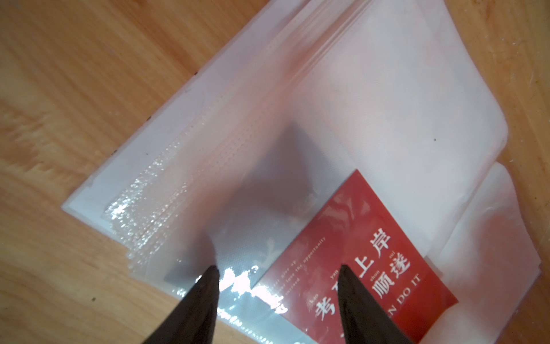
Q1. What is the depth value of pixel (x=194, y=61)?
A) 109 millimeters
B) 50 millimeters
C) 23 millimeters
A1. A

Q2. Does the camera see pixel (x=390, y=183) from a shorter distance than pixel (x=169, y=48)?
A) Yes
B) No
A2. B

Q3. Depth to pixel (x=77, y=232), please.
A) 103 millimeters
B) 198 millimeters
A3. A

Q4. For this image, determine the depth of pixel (x=407, y=25).
A) 133 millimeters
B) 277 millimeters
C) 64 millimeters
A4. A

